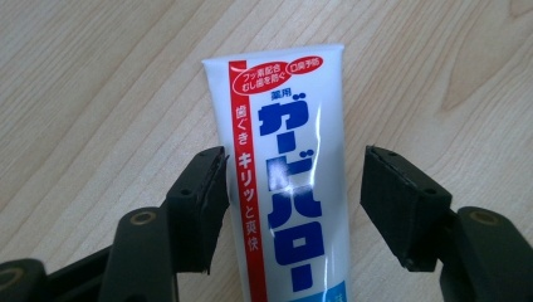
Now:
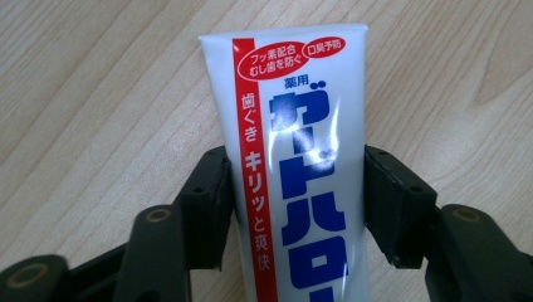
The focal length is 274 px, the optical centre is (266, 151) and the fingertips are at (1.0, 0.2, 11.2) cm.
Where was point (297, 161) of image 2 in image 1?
[281, 160]
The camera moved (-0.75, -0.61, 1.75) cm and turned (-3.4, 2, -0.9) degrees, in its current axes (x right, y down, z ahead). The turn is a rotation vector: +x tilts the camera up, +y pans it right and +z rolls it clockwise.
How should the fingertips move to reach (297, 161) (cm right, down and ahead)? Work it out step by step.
Match in image 1: (281, 160)
Lens distortion: small
Without the rotation = (281, 160) rotated by (3.4, -2, 0.9) degrees = (271, 144)
Disparity in x = 271 - 297 = -26 px
Pixels from centre = 271 - 266 = 5 px
Depth = (focal length * move right - pixels from centre * move ahead) / disparity = (274 * (-0.75) - 5 * 1.75) / (-26) = (-205.5 - 8.75) / (-26) = -214.25 / (-26) = 8.2 cm
Right of the camera = (x - centre x) * depth / focal length = (297 - 266) * 8.2 / 274 = 0.9 cm
Down from the camera = (y - centre y) * depth / focal length = (161 - 151) * 8.2 / 274 = 0.3 cm
Offset = (right, down, depth) - fingertips = (0.9, 0.3, 8.2) - (1.0, 0.2, 11.2) = (-0.1, 0.1, -3.0) cm
Between the fingers? maybe
